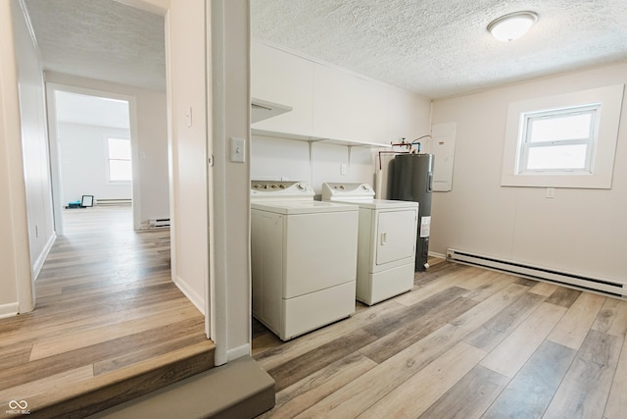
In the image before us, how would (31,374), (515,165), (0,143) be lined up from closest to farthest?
(31,374), (0,143), (515,165)

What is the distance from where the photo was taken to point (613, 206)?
2.80m

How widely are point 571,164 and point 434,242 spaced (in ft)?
5.99

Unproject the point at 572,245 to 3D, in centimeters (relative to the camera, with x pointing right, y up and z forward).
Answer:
(282, -39, 304)

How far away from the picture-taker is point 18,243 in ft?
5.22

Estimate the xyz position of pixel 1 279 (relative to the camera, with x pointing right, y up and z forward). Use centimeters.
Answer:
(-176, -39, 158)

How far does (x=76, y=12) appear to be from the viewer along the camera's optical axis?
2219mm

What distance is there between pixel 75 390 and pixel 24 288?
97 cm

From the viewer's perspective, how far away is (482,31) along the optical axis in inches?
88.6

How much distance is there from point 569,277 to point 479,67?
246 centimetres

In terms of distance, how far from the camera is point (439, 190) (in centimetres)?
412

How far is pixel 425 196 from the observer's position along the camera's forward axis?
344 centimetres

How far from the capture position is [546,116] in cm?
326

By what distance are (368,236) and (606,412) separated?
5.38 ft

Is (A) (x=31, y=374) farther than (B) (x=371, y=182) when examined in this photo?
No

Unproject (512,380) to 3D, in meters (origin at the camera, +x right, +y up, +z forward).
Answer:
(1.14, -0.98, 1.60)

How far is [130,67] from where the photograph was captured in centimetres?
337

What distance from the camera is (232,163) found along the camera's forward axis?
139 cm

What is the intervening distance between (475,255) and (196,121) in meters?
3.70

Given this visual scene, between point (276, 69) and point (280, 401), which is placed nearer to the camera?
point (280, 401)

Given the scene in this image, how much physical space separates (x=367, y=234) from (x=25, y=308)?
7.70ft

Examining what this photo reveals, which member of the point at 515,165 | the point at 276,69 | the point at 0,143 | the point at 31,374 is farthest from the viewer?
the point at 515,165

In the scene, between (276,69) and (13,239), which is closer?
(13,239)
